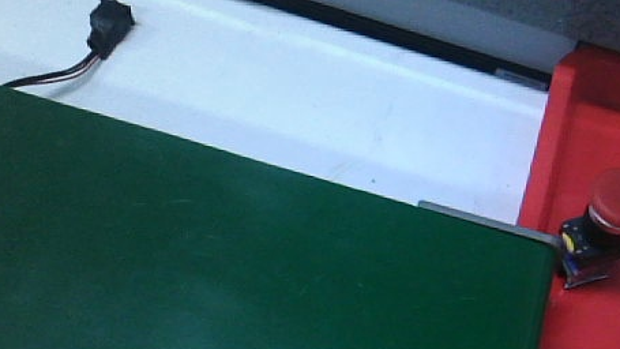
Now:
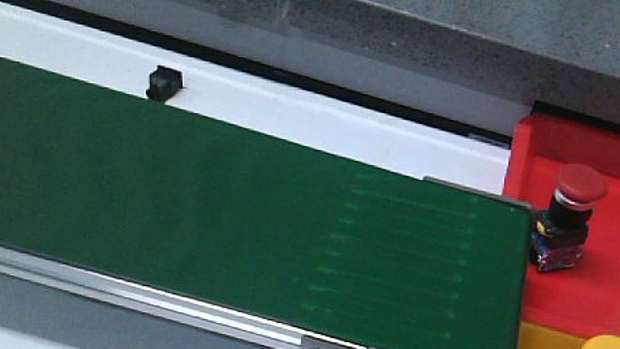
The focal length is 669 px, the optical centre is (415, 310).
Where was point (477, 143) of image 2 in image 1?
[505, 85]
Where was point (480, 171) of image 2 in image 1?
[505, 130]
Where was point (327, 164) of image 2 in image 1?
[295, 191]
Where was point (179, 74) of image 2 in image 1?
[127, 9]
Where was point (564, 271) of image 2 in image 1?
[596, 286]
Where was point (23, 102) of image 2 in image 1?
out of view
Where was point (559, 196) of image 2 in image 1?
[594, 215]
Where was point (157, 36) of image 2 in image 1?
out of view
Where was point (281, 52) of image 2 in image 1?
out of view
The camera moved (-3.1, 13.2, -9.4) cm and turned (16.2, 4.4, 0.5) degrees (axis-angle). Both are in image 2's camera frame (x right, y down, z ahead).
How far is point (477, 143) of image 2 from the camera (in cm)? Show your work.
In image 1: (505, 85)
Lens distortion: small
Corrected for the turn = (505, 85) rotated by (-16.2, -4.4, -0.5) degrees = (448, 283)
Disparity in y = 283 - 143 = 140 px
Pixels from centre = 283 - 310 = -27 px
Depth = (focal length * move down - pixels from centre * move ahead) / disparity = (669 * 13.2 - (-27) * (-9.4)) / 140 = (8830.8 - 253.8) / 140 = 8577 / 140 = 61.3 cm
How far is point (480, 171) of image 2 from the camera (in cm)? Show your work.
In image 1: (505, 130)
Lens distortion: small
Corrected for the turn = (505, 130) rotated by (-16.2, -4.4, -0.5) degrees = (450, 323)
Disparity in y = 323 - 171 = 152 px
Pixels from centre = 323 - 310 = 13 px
Depth = (focal length * move down - pixels from centre * move ahead) / disparity = (669 * 13.2 - 13 * (-9.4)) / 152 = (8830.8 - (-122.2)) / 152 = 8953 / 152 = 58.9 cm
